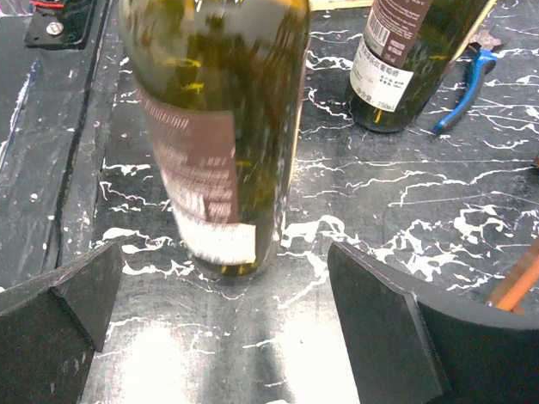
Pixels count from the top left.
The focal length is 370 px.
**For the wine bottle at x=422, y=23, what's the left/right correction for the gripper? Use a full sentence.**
Measured left/right from the fingertips, the wine bottle at x=422, y=23 sits 5.2 inches right.

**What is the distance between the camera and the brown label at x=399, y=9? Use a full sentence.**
The brown label at x=399, y=9 sits 9.7 inches from the camera.

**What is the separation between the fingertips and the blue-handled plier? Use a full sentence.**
The blue-handled plier sits 15.4 inches from the gripper's fingertips.

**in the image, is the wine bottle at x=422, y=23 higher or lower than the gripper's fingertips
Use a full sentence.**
In the image, the wine bottle at x=422, y=23 appears higher than the gripper's fingertips.

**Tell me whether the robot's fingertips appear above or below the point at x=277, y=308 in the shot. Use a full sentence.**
The robot's fingertips appear above the point at x=277, y=308 in the shot.

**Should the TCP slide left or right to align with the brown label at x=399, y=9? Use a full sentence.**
To reach the brown label at x=399, y=9, the hand has to go right.

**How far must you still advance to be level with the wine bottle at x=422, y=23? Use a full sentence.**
The remaining forward travel before the fingers are even with the wine bottle at x=422, y=23 is 6.5 inches.

